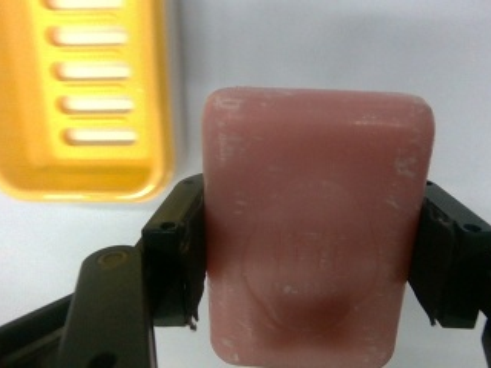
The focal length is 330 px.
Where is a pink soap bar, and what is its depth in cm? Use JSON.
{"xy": [318, 154], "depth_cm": 6.7}
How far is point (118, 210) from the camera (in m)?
0.202
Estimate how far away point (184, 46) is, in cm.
17.8
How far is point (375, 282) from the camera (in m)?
0.075
